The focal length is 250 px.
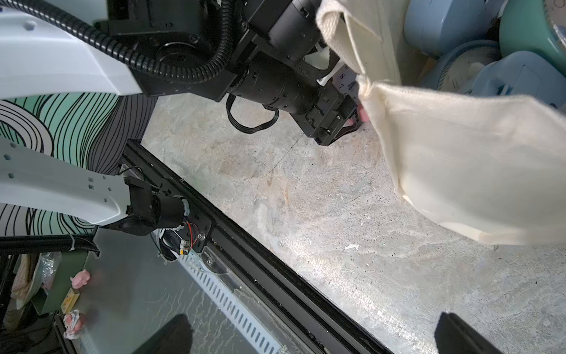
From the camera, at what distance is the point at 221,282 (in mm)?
475

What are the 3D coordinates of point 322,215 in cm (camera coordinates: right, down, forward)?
(6.6, 5.7, 39.1)

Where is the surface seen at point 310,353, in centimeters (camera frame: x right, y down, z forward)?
(4.2, 24.3, 35.8)

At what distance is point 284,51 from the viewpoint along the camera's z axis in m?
0.201

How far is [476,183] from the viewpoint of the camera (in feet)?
0.439

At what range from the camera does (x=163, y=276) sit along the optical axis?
0.568 meters

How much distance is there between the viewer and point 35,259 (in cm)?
69.5

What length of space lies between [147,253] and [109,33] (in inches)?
21.44

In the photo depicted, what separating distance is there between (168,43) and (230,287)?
0.392m

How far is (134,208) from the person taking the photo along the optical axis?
0.451 metres

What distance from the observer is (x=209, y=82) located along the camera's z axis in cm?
20.3

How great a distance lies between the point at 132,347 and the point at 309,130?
61.1 cm

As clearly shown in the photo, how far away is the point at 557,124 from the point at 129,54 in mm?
215

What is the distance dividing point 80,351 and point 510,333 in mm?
925

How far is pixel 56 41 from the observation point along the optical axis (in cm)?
17.5

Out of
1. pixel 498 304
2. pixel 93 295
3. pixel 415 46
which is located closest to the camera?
pixel 415 46

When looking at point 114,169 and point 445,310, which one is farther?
point 114,169

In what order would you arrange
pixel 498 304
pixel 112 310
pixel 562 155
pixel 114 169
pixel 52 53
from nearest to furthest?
pixel 562 155 → pixel 52 53 → pixel 498 304 → pixel 112 310 → pixel 114 169

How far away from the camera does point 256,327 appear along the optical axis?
16.40 inches

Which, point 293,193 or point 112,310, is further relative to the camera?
point 112,310

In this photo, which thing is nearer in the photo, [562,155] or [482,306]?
[562,155]

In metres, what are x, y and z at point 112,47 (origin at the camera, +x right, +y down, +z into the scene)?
(-0.102, -0.073, 0.166)

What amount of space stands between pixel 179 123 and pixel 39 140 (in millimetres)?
313
